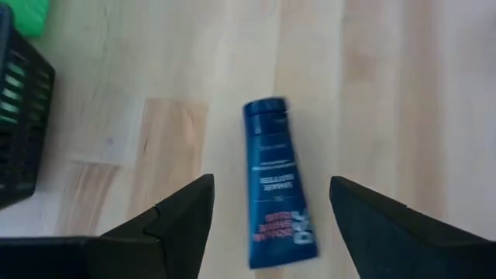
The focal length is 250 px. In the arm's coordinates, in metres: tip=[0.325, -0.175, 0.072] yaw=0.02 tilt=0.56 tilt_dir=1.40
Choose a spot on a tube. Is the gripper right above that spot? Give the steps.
Tube: at (277, 182)
Where the gripper would land: (257, 188)
Offset right in the image ≈ 0.013 m
Offset up in the image ≈ 0.004 m
Image right, in the arm's axes = (cos(yaw), sin(yaw)) = (cos(0.02), sin(0.02)) = (1.000, 0.020)
Image up, in the arm's axes = (-sin(yaw), cos(yaw)) = (-0.020, 1.000)
Move = offset right × image right + offset up × image up = 0.013 × (1.000, 0.020) + 0.004 × (-0.020, 1.000) = (0.013, 0.004) m
Goal = tip + move = (0.325, -0.175) + (0.013, 0.004) = (0.338, -0.171) m
Length of the move = √(0.013² + 0.004²) = 0.014 m
Lined up (within 0.02 m)? 0.014 < 0.02, so yes
